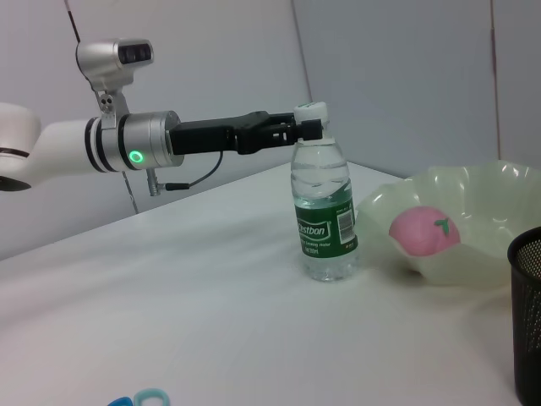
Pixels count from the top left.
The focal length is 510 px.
[request] Tell me the distance between the camera and the white cap located at (309, 107).
[reply] ~485 mm.
[request] depth from camera for pixel (512, 381)
[reply] ~366 mm.
[request] Length of the straight line joining pixel (455, 73) and the white cap located at (309, 107)?
[reply] ~230 mm.
[request] Compare the depth of pixel (72, 384) and pixel (303, 68); which is closer to the camera?
[reply] Pixel (72, 384).
[request] Give me the depth of pixel (497, 162).
[reply] ~581 mm.
